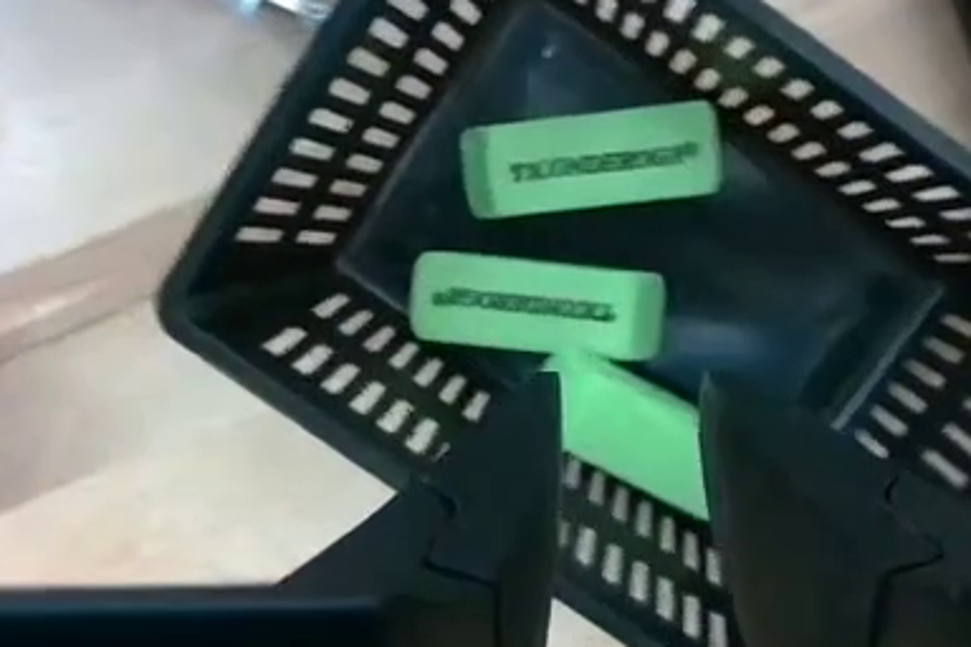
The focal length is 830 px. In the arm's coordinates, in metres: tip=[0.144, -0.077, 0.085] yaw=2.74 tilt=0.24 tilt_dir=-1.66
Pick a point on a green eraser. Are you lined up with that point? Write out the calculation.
Green eraser: at (625, 428)
Where the gripper would land: (641, 307)
Gap right in the image ≈ -0.003 m
Gap up in the image ≈ -0.028 m
Image right, in the arm's axes = (cos(yaw), sin(yaw)) = (cos(2.74), sin(2.74)) = (-0.920, 0.391)
Image up, in the arm's axes = (-sin(yaw), cos(yaw)) = (-0.391, -0.920)
Move = gap right * image right + gap up * image up = -0.003 * (-0.920, 0.391) + (-0.028) * (-0.391, -0.920) = (0.014, 0.025) m
Target = tip + move = (0.144, -0.077) + (0.014, 0.025) = (0.158, -0.052) m
Distance to move = sqrt(0.014^2 + 0.025^2) = 0.029 m
Lined up (within 0.02 m)? 0.029 >= 0.02, so no
